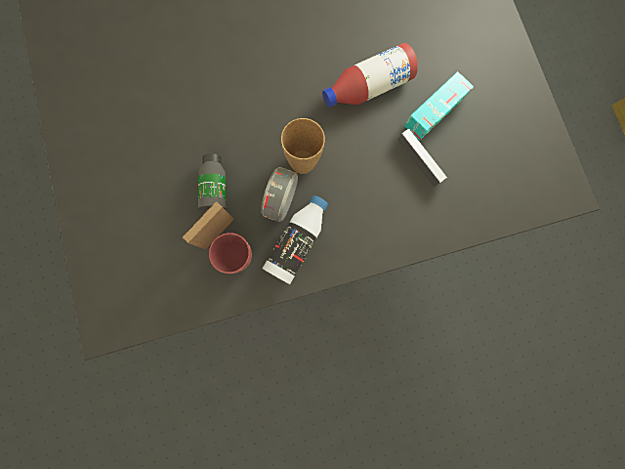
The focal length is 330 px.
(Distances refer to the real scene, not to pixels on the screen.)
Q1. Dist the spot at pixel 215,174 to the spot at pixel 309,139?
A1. approx. 17 centimeters

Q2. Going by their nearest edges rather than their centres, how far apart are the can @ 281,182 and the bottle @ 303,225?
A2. approx. 1 centimeter

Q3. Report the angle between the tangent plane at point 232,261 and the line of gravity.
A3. approx. 90 deg

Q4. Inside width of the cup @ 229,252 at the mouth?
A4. approx. 6 centimeters

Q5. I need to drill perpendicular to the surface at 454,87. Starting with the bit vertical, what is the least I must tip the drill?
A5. approx. 0 deg

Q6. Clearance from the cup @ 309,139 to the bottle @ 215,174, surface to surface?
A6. approx. 11 centimeters

